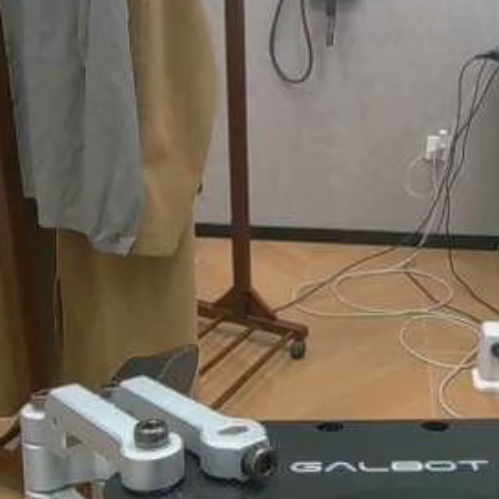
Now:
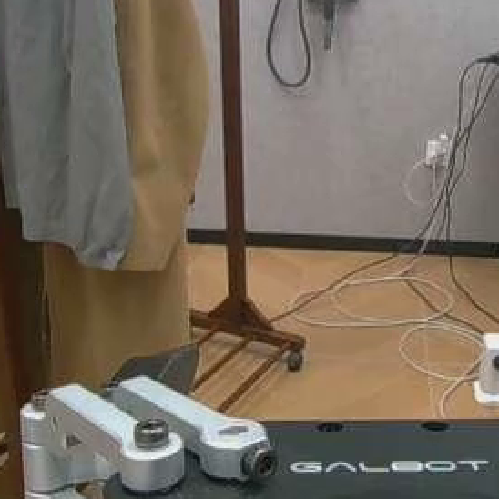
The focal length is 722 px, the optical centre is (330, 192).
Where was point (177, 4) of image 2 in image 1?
[187, 1]
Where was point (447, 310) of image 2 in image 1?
[446, 301]
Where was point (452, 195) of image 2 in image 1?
[451, 189]
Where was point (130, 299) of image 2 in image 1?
[141, 284]
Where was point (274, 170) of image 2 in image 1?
[276, 164]
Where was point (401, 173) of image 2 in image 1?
[401, 168]
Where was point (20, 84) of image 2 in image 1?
[37, 77]
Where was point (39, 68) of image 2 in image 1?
[55, 62]
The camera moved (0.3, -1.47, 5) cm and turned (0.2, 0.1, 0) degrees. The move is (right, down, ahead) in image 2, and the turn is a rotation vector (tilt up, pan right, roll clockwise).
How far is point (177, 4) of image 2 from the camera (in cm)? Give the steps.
Match in image 1: (187, 1)
Lens distortion: small
Corrected for the turn = (187, 1) rotated by (-0.2, -0.1, 0) degrees = (186, 4)
Disparity in x = 186 - 177 = 9 px, too small to triangulate
Estimated depth ≈ 106.0 cm
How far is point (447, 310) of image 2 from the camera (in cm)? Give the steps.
Match in image 1: (446, 301)
Lens distortion: small
Corrected for the turn = (446, 301) rotated by (-0.2, -0.1, 0) degrees = (445, 304)
Disparity in y = 304 - 310 = -6 px, too small to triangulate
Estimated depth ≈ 223.7 cm
